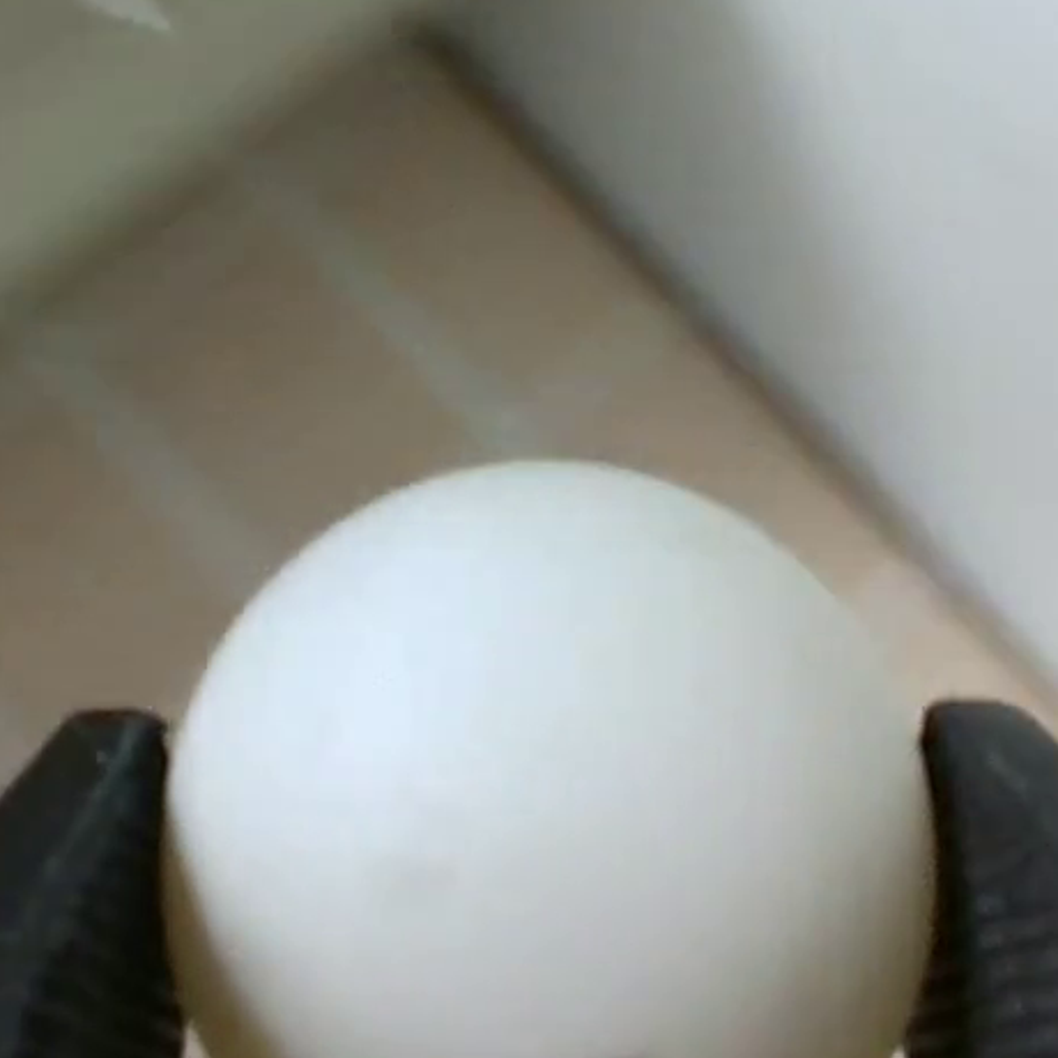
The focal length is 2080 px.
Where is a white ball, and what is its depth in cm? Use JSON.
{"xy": [546, 854], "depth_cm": 9.3}
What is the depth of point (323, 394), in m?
0.271
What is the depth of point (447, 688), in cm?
9.7
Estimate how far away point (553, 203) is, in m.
0.284
